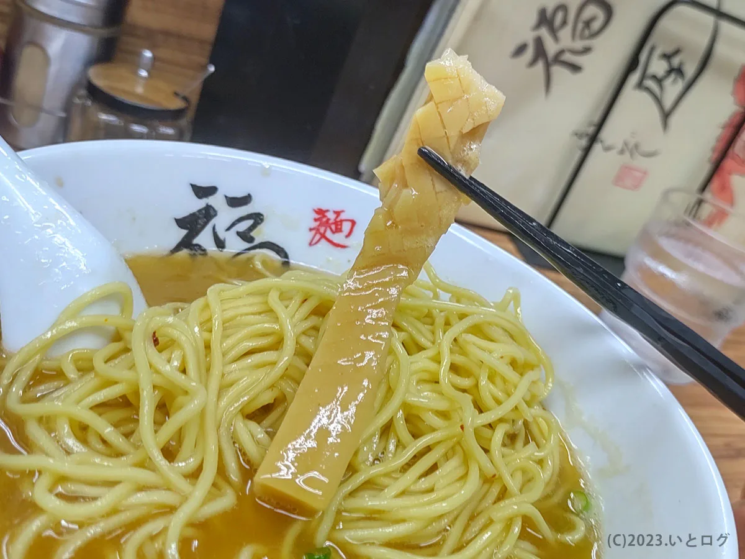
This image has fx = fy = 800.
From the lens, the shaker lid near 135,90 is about 48 centimeters away.
